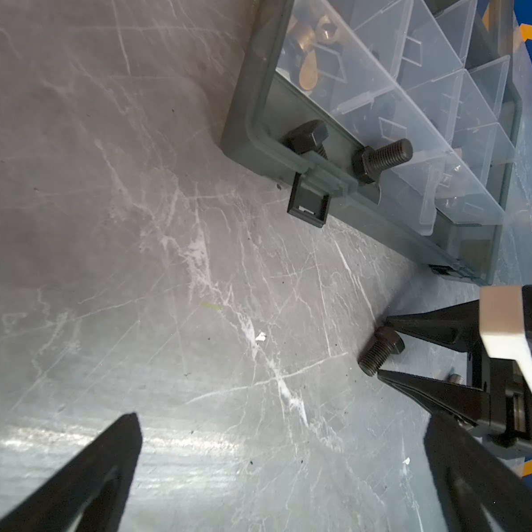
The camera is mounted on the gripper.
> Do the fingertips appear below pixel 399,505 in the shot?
No
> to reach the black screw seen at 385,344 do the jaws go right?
Yes
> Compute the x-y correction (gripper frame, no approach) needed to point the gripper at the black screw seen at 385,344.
90 millimetres right / 91 millimetres down
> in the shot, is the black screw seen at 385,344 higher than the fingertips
Yes
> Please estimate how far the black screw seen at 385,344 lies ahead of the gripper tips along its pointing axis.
Around 141 millimetres
